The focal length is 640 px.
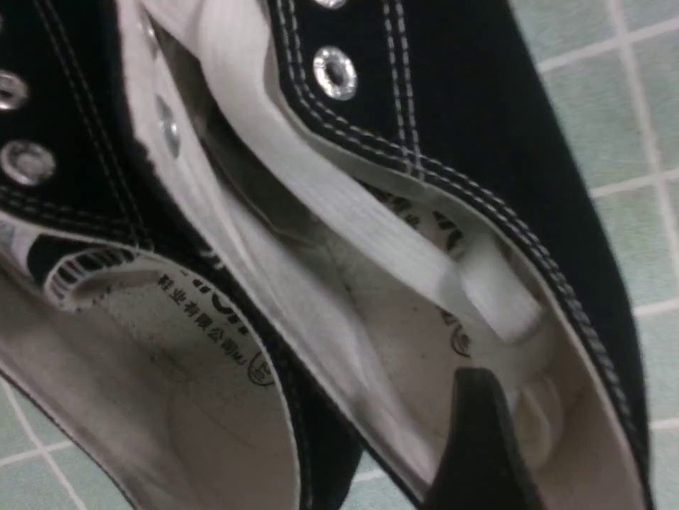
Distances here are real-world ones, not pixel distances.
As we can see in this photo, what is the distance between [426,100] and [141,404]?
12.2 cm

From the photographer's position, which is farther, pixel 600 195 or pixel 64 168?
pixel 600 195

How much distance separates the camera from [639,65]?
0.574 ft

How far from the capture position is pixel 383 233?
139 mm

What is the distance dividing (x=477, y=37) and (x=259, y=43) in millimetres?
46

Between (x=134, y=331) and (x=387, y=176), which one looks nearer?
(x=387, y=176)

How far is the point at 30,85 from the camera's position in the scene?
0.439 ft

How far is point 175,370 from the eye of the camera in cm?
21.1

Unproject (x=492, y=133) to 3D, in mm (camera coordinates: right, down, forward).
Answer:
(33, -26, 134)

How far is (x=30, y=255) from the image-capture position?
0.131 m

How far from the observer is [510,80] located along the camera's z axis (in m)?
0.138

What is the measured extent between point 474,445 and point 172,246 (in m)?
0.076

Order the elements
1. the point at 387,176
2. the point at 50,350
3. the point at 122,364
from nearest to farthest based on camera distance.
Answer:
the point at 387,176 < the point at 50,350 < the point at 122,364

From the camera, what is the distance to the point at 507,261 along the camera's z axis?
14.0 centimetres

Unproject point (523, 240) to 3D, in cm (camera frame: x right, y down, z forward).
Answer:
(3.8, -0.3, 13.2)

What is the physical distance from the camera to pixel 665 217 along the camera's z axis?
0.184 m

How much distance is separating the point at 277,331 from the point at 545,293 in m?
0.057

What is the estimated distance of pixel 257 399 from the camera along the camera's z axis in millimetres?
207

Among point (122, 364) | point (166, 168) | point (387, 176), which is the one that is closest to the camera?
point (166, 168)

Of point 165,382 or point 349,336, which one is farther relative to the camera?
point 165,382

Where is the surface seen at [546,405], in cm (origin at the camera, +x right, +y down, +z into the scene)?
(4.8, 3.5, 14.4)

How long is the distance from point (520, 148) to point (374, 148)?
0.106 feet

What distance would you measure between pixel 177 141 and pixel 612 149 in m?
0.128
